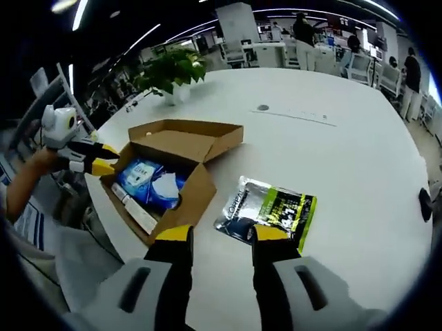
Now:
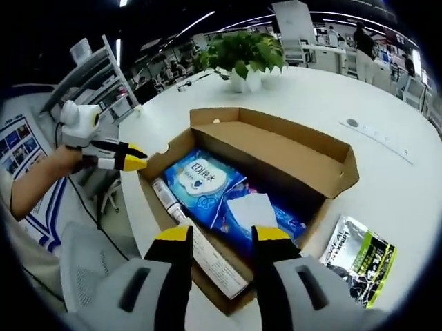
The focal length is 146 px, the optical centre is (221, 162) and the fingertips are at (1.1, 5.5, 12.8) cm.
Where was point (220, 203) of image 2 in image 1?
[149, 185]
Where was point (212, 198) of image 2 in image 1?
[146, 185]
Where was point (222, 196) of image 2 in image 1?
[150, 181]
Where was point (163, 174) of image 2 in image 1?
[117, 179]
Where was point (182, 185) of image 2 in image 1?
[129, 183]
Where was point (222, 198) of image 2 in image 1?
[150, 182]
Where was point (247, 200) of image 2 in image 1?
[162, 179]
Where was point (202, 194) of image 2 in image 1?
[140, 184]
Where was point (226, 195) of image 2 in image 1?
[152, 180]
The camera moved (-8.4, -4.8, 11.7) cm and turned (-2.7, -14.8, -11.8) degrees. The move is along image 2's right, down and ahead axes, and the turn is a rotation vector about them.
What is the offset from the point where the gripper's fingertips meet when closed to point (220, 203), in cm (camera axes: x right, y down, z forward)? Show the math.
Match in image 1: (149, 185)
Lens distortion: small
Without the rotation = (149, 185) rotated by (2.7, 14.8, 11.8) degrees = (189, 166)
Disparity in y = 166 - 203 = -37 px
Pixels from centre = 166 - 162 = 4 px
Depth = (focal length * move down - pixels from centre * move ahead) / disparity = (146 * (-4.8) - 4 * 11.7) / (-37) = (-700.8 - 46.8) / (-37) = -747.6 / (-37) = 20.2 cm
Right of the camera = (x - centre x) * depth / focal length = (220 - 221) * 20.2 / 146 = -0.1 cm
Down from the camera = (y - centre y) * depth / focal length = (203 - 162) * 20.2 / 146 = 5.7 cm
Offset = (right, down, depth) - fingertips = (-0.1, 5.7, 20.2) - (1.1, 5.5, 12.8) = (-1.2, 0.2, 7.4) cm
Between the fingers? no
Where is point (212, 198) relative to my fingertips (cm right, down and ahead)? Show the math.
Match in image 1: (146, 185)
Lens distortion: small
Without the rotation = (146, 185) rotated by (2.7, 14.8, 11.8) degrees = (187, 166)
Disparity in y = 166 - 198 = -32 px
Pixels from centre = 166 - 162 = 4 px
Depth = (focal length * move down - pixels from centre * move ahead) / disparity = (146 * (-4.8) - 4 * 11.7) / (-32) = (-700.8 - 46.8) / (-32) = -747.6 / (-32) = 23.4 cm
Right of the camera = (x - centre x) * depth / focal length = (212 - 221) * 23.4 / 146 = -1.4 cm
Down from the camera = (y - centre y) * depth / focal length = (198 - 162) * 23.4 / 146 = 5.8 cm
Offset = (right, down, depth) - fingertips = (-1.4, 5.8, 23.4) - (1.1, 5.5, 12.8) = (-2.5, 0.3, 10.6) cm
Between the fingers? no
